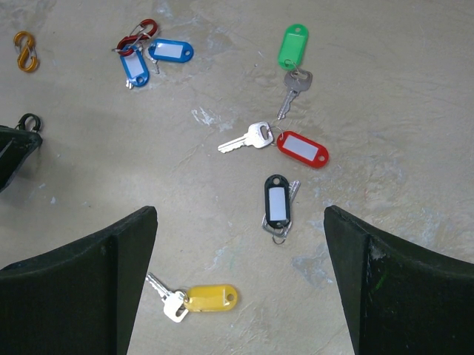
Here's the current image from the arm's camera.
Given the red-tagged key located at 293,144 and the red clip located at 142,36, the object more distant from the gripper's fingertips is the red clip.
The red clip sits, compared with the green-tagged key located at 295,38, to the left in the photo.
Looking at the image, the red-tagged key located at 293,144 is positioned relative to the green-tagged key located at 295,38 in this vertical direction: down.
